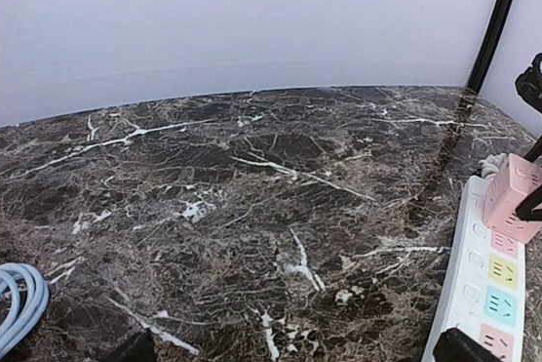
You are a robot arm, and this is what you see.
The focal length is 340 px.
Input: If you packed items into a bag while scanning the picture left to right, would the white power strip at (482, 298) go in after the marble at (269, 229)?
Output: yes
Input: Should the gripper head right in the camera's view if it wants to get sideways closer to the white power strip at (482, 298)?
Output: yes
